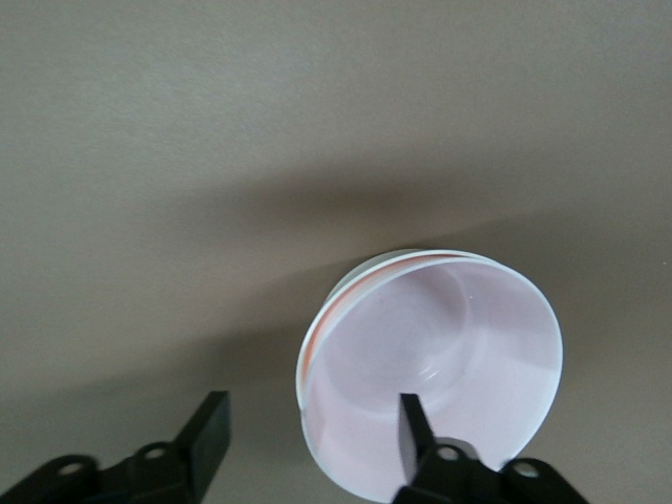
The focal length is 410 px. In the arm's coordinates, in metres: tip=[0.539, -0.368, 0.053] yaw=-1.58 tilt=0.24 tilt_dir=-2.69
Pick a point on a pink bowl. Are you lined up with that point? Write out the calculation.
Pink bowl: at (440, 347)
Spot straight below the gripper: (312, 396)
Error right in the image ≈ 0.071 m
Error up in the image ≈ -0.006 m (measured in the arm's xy plane; from this camera angle, the point appears above the landing spot)
Image right, in the arm's axes = (cos(yaw), sin(yaw)) = (cos(-1.58), sin(-1.58)) = (-0.009, -1.000)
Image up, in the arm's axes = (-sin(yaw), cos(yaw)) = (1.000, -0.009)
Move = error right × image right + error up × image up = 0.071 × (-0.009, -1.000) + (-0.006) × (1.000, -0.009) = (-0.007, -0.071) m
New position = tip + move = (0.539, -0.368) + (-0.007, -0.071) = (0.532, -0.439) m
Length of the move = √((-0.007)² + (-0.071)²) = 0.071 m
Lined up (within 0.02 m)? 0.071 ≥ 0.02, so no
